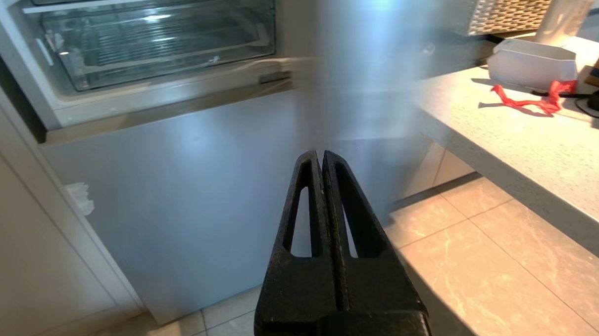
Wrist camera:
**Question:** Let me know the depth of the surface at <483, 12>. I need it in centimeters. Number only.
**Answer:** 75.2

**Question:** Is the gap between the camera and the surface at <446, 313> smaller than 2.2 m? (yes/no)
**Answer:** Yes.

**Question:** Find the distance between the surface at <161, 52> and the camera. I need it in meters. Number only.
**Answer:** 0.696

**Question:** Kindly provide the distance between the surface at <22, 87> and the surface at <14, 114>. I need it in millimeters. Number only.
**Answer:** 73

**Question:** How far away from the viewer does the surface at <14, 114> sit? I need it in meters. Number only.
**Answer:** 0.631

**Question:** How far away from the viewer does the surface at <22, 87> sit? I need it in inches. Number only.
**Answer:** 23.5

